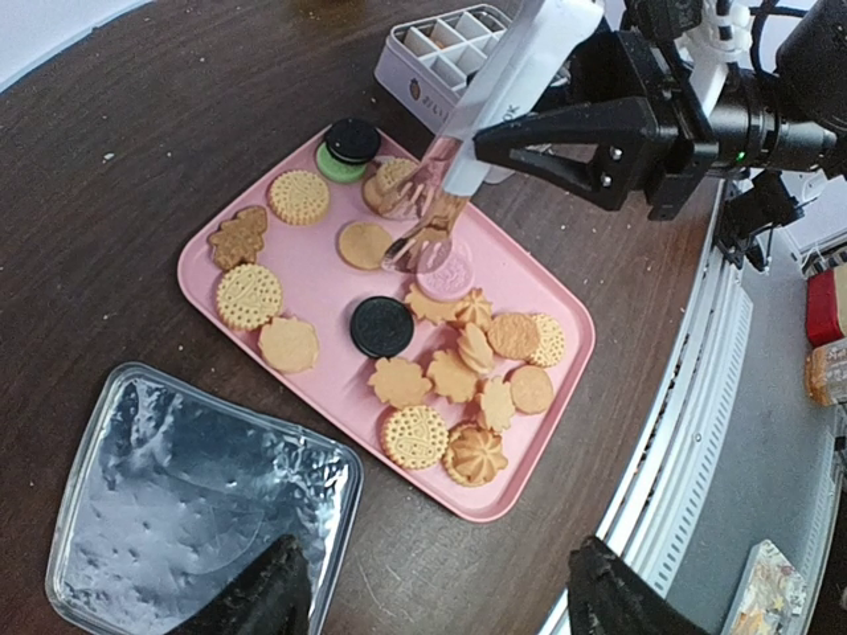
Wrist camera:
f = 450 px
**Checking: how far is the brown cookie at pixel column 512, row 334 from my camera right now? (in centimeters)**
Approximately 35.7 cm.

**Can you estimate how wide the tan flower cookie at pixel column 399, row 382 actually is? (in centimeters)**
Approximately 3.9 cm.

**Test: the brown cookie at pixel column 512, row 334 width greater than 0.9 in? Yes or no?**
Yes.

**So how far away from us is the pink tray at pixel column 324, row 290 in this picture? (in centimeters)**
Approximately 31.9 cm.

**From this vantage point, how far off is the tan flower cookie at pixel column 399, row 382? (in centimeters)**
Approximately 30.6 cm.

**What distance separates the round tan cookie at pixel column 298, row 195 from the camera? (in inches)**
Approximately 12.7 in.

